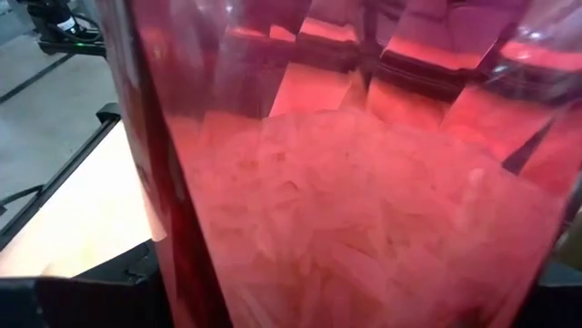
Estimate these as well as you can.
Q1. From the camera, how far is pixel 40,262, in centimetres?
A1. 28.7 cm

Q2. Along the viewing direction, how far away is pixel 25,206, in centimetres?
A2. 32.8 cm

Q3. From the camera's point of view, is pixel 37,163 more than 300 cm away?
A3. no

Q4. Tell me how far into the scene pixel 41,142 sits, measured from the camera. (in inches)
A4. 65.7 in

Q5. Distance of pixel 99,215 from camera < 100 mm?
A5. no

